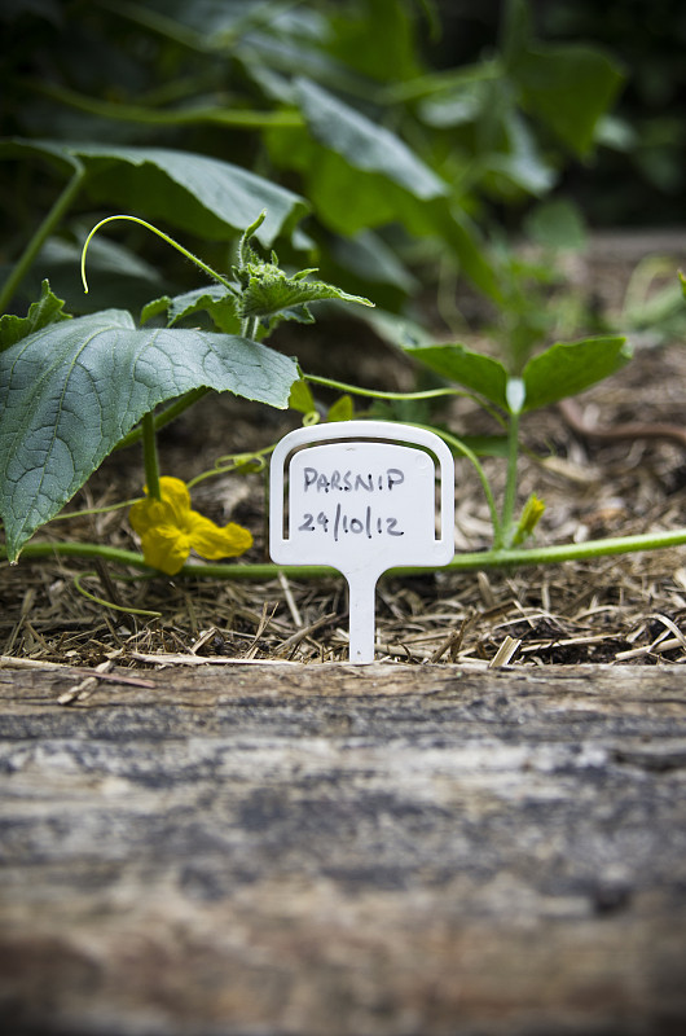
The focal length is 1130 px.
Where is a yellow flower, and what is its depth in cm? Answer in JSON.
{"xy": [181, 530], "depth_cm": 43.1}
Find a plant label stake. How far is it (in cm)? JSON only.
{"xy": [363, 506], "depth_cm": 39.3}
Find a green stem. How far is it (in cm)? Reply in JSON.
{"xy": [170, 115], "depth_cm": 62.8}
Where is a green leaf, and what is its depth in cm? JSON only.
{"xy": [365, 141], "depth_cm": 61.6}
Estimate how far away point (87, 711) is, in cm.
35.2
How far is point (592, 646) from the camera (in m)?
0.427
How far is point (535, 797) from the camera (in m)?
0.317
